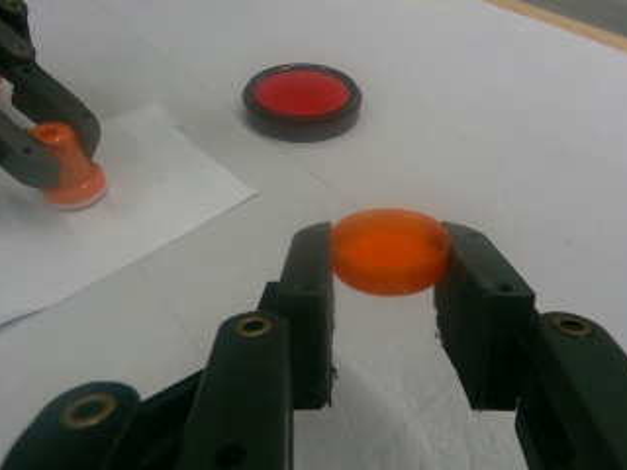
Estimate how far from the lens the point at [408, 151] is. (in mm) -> 230 mm
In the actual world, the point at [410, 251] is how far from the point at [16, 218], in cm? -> 18.0 cm
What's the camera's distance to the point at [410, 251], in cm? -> 10.0 cm
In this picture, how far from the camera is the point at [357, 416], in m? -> 0.134 m
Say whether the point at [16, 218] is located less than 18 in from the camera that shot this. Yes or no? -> Yes
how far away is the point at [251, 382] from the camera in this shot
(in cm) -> 5.7 cm
